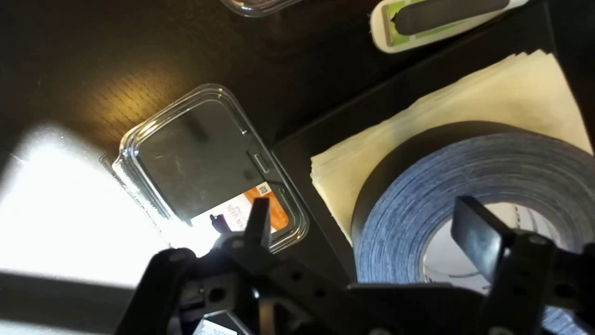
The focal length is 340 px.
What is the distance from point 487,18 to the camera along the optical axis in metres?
0.233

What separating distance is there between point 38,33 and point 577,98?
461mm

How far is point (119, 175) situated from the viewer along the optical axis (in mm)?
334

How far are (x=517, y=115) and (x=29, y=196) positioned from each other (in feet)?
1.437

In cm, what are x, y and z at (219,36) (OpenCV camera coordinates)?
(-6.8, -11.2, 28.7)

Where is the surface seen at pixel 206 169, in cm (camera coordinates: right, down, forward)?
(-8.9, 0.0, 32.6)

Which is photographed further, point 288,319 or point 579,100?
point 579,100

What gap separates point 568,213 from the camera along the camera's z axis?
0.185 m

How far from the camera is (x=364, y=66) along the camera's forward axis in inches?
11.32

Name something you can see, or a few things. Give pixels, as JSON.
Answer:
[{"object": "clear lid", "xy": [204, 157]}]

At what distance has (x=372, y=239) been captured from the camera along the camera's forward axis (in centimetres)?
20.0

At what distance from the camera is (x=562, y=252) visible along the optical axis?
11.6 cm

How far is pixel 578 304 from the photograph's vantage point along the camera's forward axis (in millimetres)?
113

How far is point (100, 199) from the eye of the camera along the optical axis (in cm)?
34.4

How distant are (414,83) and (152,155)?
0.802ft

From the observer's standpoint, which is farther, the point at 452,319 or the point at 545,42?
the point at 545,42

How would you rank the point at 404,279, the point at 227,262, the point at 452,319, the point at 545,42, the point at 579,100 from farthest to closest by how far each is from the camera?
the point at 579,100 → the point at 545,42 → the point at 404,279 → the point at 227,262 → the point at 452,319

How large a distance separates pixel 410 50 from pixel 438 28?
0.172 ft
